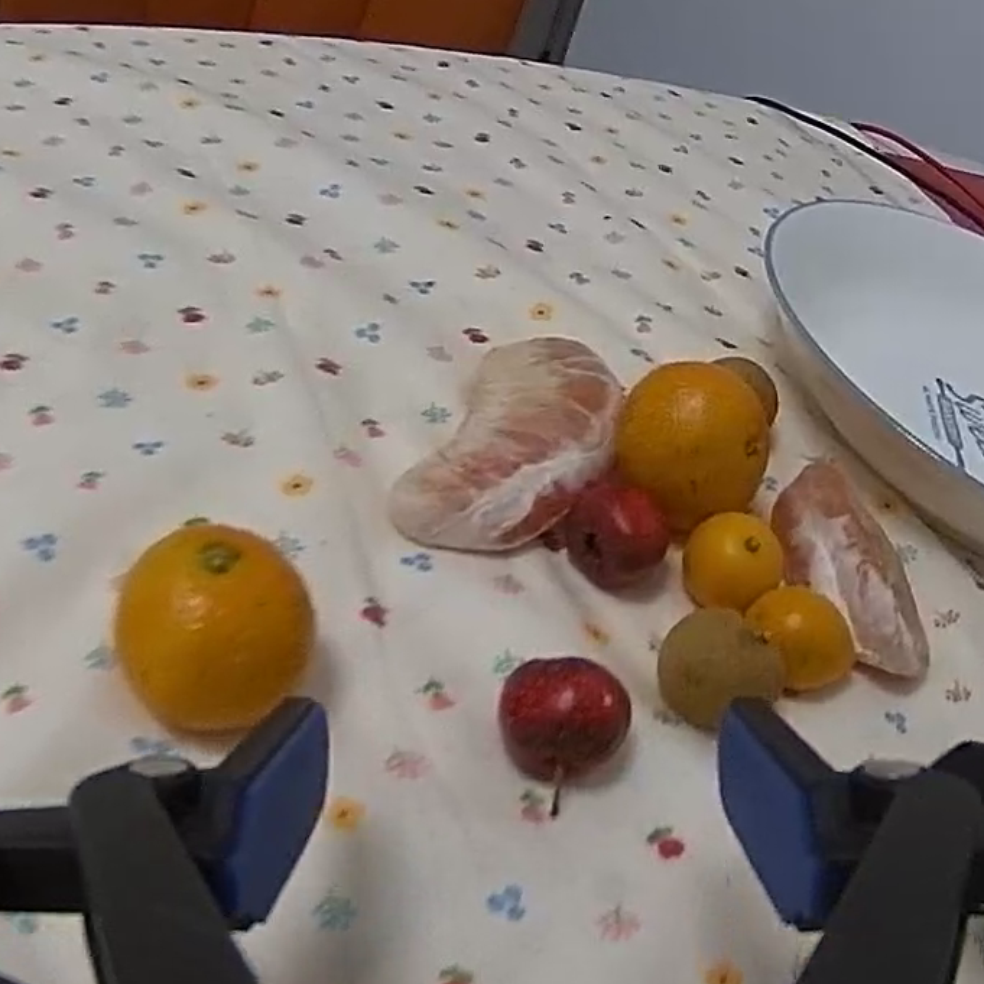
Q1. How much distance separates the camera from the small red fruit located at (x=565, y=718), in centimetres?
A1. 21 cm

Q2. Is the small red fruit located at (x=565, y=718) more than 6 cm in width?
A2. No

